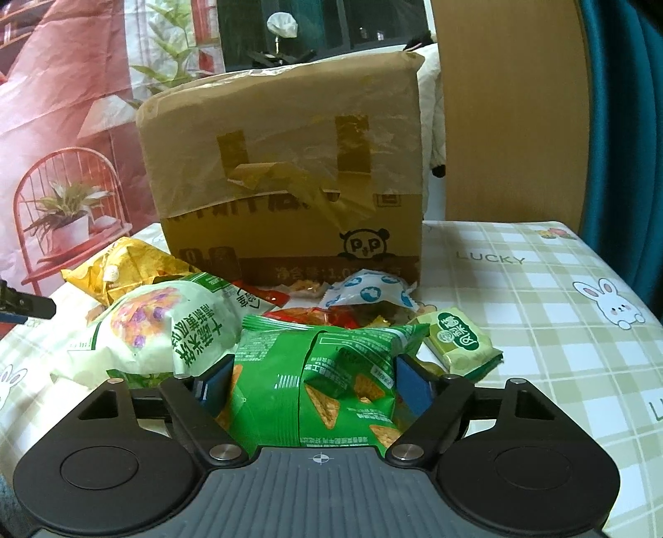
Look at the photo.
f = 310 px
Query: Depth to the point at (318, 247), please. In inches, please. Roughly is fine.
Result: It's roughly 12 inches from the lens.
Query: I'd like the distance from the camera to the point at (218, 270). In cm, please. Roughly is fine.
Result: 35 centimetres.
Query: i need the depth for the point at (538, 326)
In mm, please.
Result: The point at (538, 326) sits about 229 millimetres away.
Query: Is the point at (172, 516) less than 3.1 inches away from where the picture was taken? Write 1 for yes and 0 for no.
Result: 1
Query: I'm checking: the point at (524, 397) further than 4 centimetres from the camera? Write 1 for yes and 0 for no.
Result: 1
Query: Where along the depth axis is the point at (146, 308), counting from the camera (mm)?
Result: 175 millimetres or so.
